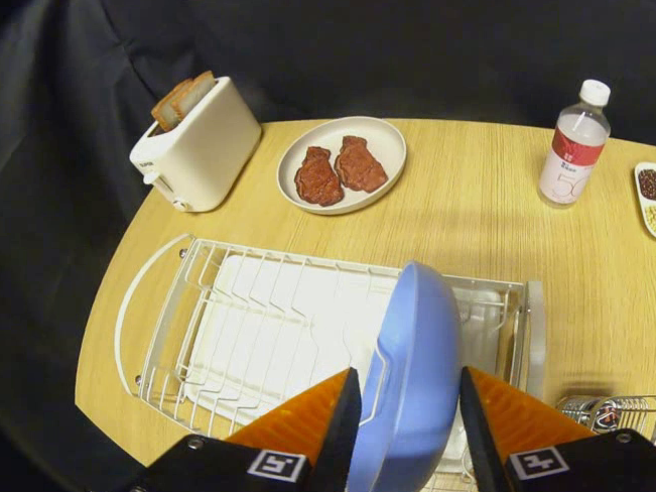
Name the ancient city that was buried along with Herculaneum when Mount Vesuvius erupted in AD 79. The city was Pompeii.
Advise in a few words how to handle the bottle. Grip its body gently, keep upright.
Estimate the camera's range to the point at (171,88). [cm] That's 76cm.
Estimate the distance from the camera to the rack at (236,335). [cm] Roughly 39cm from the viewpoint.
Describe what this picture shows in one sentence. A gripper with orange and black fingers is at a blue dish in a white wire rack on a wooden table, with a toaster, a plate of meat and a bottle nearby.
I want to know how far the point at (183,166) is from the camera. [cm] It's 44cm away.
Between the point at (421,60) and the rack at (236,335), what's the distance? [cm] My estimate is 55cm.
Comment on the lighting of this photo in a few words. Bright tabletop, dark background.
